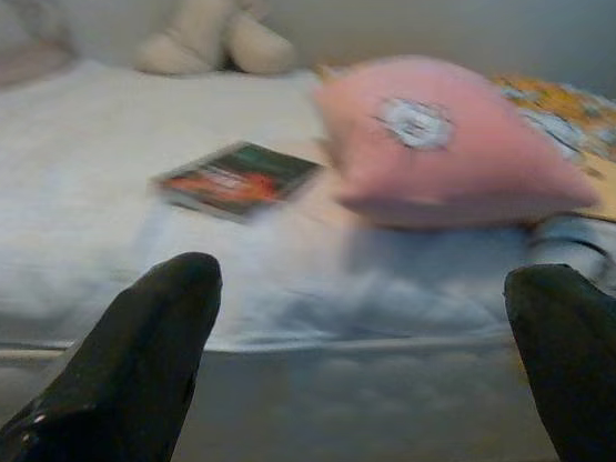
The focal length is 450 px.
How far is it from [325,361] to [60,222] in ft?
1.135

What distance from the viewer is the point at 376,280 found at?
0.478 m

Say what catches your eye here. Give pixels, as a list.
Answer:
- beige plush toy (206, 29)

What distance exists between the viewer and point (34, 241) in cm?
50.3

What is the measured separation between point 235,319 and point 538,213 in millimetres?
316

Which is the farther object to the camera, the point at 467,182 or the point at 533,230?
the point at 533,230

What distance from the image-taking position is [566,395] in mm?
75

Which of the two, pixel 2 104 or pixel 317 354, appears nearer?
pixel 317 354

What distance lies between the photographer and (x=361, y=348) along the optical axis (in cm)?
46.5

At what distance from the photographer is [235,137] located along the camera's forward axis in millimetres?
837

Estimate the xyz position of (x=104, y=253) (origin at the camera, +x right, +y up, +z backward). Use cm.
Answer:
(-21.6, -2.5, -49.1)

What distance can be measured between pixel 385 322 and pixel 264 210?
20.6cm

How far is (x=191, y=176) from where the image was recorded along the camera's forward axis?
0.620 m

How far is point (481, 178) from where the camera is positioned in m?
0.423

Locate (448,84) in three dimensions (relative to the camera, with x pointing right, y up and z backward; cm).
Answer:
(16.3, 16.8, -52.1)

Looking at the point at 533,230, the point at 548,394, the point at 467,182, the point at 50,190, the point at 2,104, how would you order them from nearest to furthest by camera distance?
1. the point at 548,394
2. the point at 467,182
3. the point at 533,230
4. the point at 50,190
5. the point at 2,104

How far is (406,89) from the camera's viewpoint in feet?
1.688

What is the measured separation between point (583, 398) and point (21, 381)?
1.707 ft
